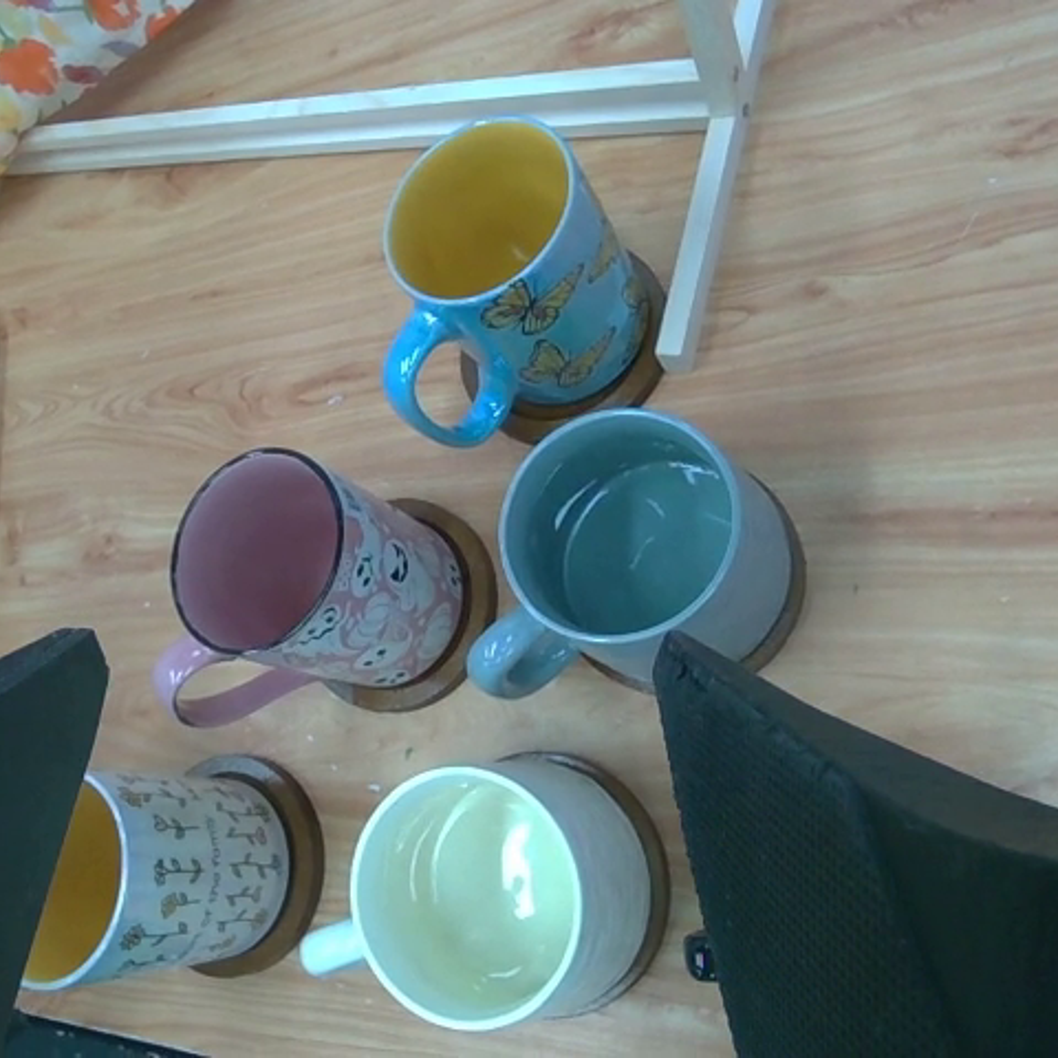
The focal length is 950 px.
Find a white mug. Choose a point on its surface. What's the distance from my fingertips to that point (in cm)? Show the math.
Where the fingertips would meet: at (368, 648), depth ≈ 14.9 cm
White mug: at (494, 931), depth ≈ 41.5 cm
Forward = object depth - fingertip depth = 41.5 - 14.9 = 26.6 cm
Right of the fingertips ≈ 4.5 cm
Down from the fingertips ≈ 16.0 cm
Total distance = sqrt(forward^2 + right^2 + down^2) = sqrt(26.6^2 + 4.5^2 + 16.0^2) = 31.4 cm
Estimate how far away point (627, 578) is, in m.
0.427
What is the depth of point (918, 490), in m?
0.391
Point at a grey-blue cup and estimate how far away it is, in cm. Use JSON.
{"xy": [644, 541], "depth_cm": 42.6}
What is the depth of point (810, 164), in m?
0.451
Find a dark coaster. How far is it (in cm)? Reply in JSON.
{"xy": [384, 699], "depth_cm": 47.4}
